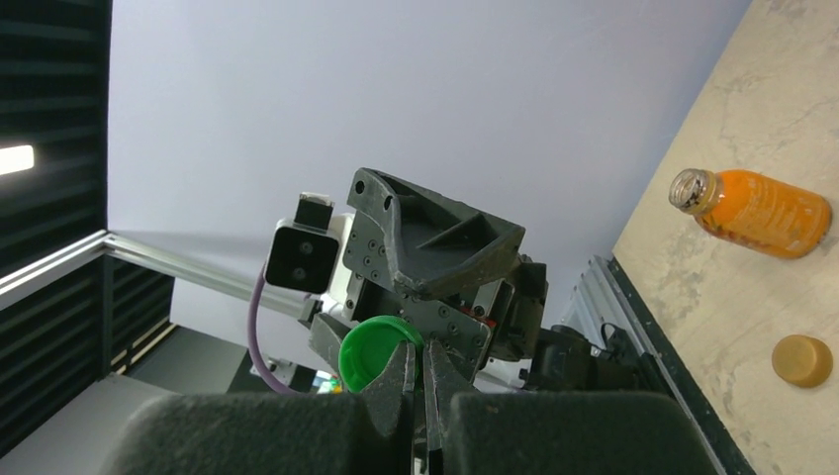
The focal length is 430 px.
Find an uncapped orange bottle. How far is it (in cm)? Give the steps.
Pixel: (758, 213)
Edges: (737, 243), (761, 174)
Size in pixels = √((761 − 737)² + (243 − 174)²) = 73 px
Actual size ≈ 6.1 cm
Depth = focal length × actual size ÷ size in pixels = 430 × 6.1 ÷ 73 = 35.9 cm
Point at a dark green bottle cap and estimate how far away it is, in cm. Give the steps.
Pixel: (371, 354)
Edges: (339, 371), (407, 323)
Size in pixels = √((407 − 339)² + (371 − 323)²) = 83 px
Actual size ≈ 2.9 cm
Depth = focal length × actual size ÷ size in pixels = 430 × 2.9 ÷ 83 = 15.0 cm
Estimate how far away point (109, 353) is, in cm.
321.5
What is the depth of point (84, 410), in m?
3.065
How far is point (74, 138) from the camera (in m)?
2.645
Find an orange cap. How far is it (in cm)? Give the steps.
Pixel: (802, 360)
Edges: (794, 385), (810, 336)
Size in pixels = √((810 − 794)² + (385 − 336)²) = 52 px
Actual size ≈ 4.0 cm
Depth = focal length × actual size ÷ size in pixels = 430 × 4.0 ÷ 52 = 33.1 cm
